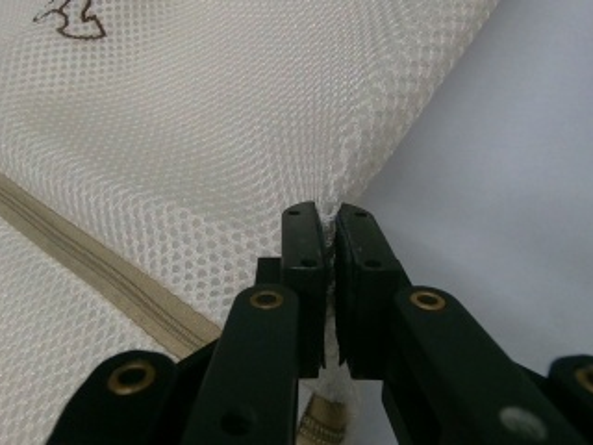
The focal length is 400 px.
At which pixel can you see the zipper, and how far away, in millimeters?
[63, 251], 157 millimeters

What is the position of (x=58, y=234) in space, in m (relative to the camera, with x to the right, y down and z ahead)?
(-0.097, 0.005, 0.161)

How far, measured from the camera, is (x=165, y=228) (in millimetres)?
138

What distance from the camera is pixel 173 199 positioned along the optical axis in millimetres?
148

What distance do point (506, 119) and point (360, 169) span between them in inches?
2.88

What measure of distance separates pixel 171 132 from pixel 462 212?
0.399 ft

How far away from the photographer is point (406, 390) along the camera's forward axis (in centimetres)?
6.8

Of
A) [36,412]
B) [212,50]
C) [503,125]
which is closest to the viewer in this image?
[36,412]

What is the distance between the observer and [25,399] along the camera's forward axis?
126 mm

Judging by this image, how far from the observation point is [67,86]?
191 millimetres

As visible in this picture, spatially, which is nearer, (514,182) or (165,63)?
(514,182)

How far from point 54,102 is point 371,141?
6.23 inches

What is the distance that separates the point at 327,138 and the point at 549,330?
93 millimetres

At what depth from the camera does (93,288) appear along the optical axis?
0.142 meters

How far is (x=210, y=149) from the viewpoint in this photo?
16.6 centimetres

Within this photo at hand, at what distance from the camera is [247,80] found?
178mm

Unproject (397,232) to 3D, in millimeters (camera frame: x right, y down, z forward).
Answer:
(34, 3, 138)

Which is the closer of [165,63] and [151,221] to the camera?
[151,221]
